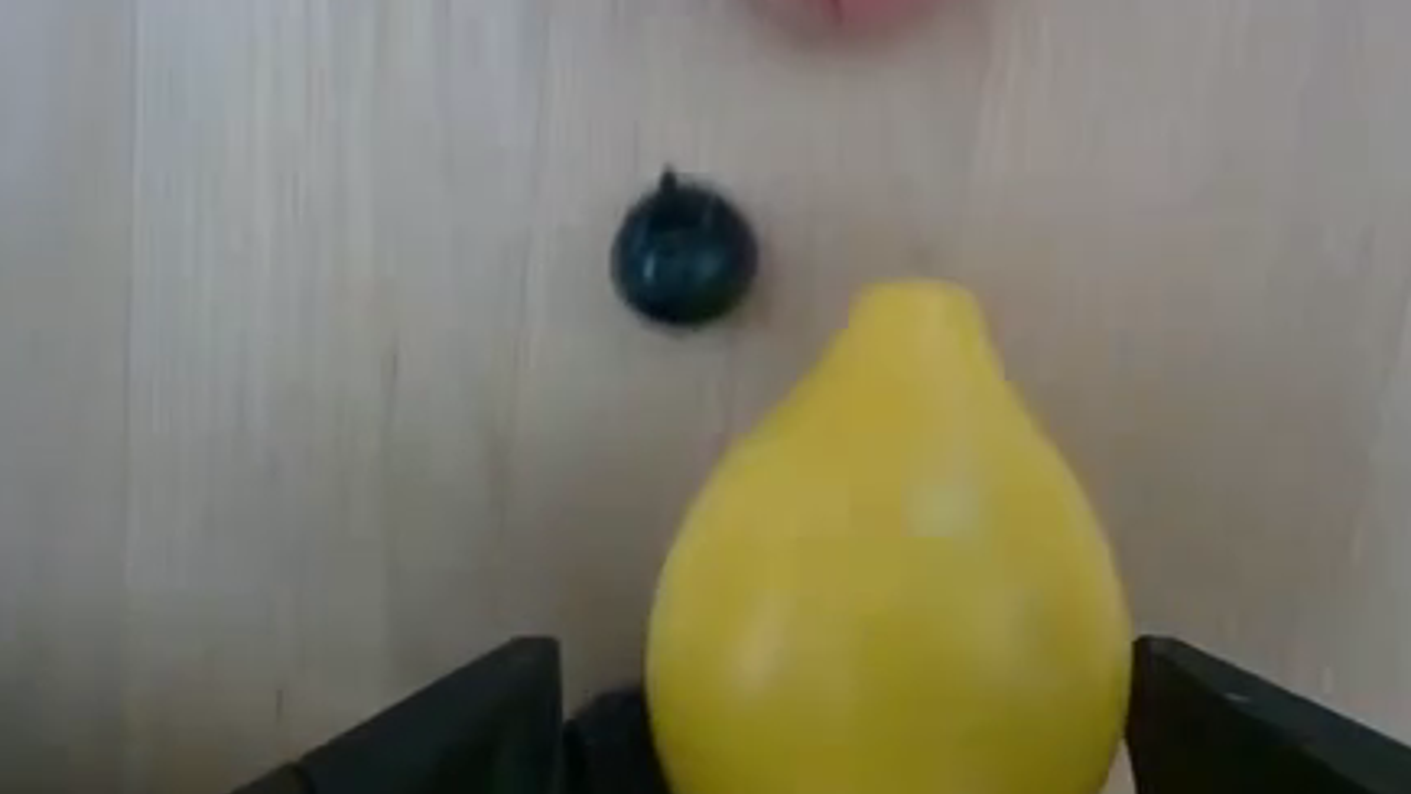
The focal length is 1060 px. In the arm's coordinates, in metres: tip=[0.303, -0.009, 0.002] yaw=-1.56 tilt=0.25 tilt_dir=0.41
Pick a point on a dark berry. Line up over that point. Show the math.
Dark berry: pixel (677, 255)
Where the gripper would land: (851, 693)
Gap right in the picture ≈ -0.018 m
Gap up in the picture ≈ 0.045 m
Picture right, in the arm's axes = (cos(yaw), sin(yaw)) = (cos(-1.56), sin(-1.56)) = (0.011, -1.000)
Picture up, in the arm's axes = (-sin(yaw), cos(yaw)) = (1.000, 0.011)
Move = gap right × picture right + gap up × picture up = -0.018 × (0.011, -1.000) + 0.045 × (1.000, 0.011) = (0.045, 0.018) m
Goal = tip + move = (0.303, -0.009) + (0.045, 0.018) = (0.348, 0.009) m
Distance to move = √(0.045² + 0.018²) = 0.048 m
Lined up before the move (within 0.02 m)? 0.048 ≥ 0.02, so no
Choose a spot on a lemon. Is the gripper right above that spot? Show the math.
Lemon: pixel (892, 629)
Where the gripper would land: (851, 693)
Gap right in the picture ≈ 0.004 m
Gap up in the picture ≈ 0.011 m
Picture right, in the arm's axes = (cos(yaw), sin(yaw)) = (cos(-1.56), sin(-1.56)) = (0.011, -1.000)
Picture up, in the arm's axes = (-sin(yaw), cos(yaw)) = (1.000, 0.011)
Move = gap right × picture right + gap up × picture up = 0.004 × (0.011, -1.000) + 0.011 × (1.000, 0.011) = (0.011, -0.004) m
Goal = tip + move = (0.303, -0.009) + (0.011, -0.004) = (0.314, -0.013) m
Distance to move = √(0.011² + (-0.004)²) = 0.012 m
Lined up (within 0.02 m)? 0.012 < 0.02, so yes
